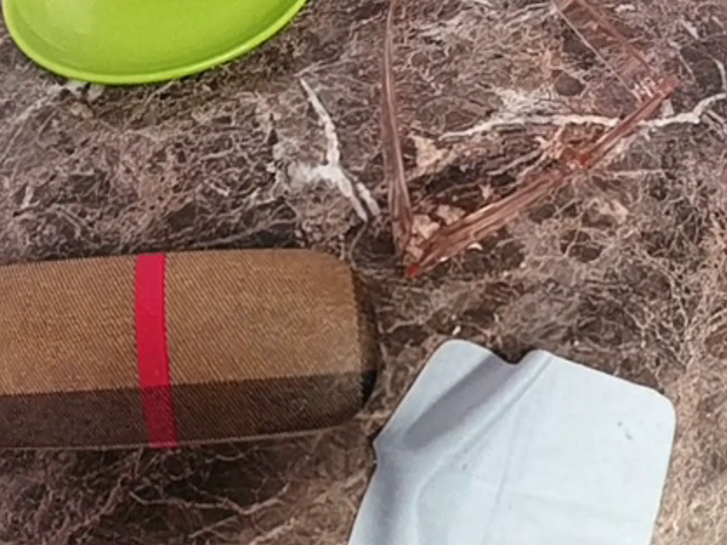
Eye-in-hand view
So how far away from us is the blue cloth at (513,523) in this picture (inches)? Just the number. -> 8.0
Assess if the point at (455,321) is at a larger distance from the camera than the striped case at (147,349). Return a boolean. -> True
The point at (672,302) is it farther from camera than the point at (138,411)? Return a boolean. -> True
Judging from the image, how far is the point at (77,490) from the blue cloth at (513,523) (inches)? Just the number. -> 6.3
